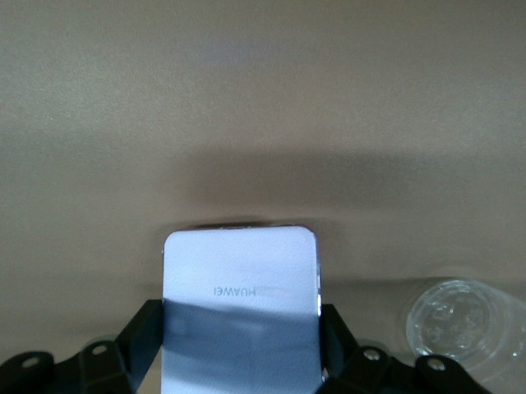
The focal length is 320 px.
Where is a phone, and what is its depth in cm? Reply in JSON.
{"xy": [242, 286], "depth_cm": 14.0}
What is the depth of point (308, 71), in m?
0.162
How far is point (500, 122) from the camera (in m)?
0.173
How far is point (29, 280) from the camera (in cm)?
17.2
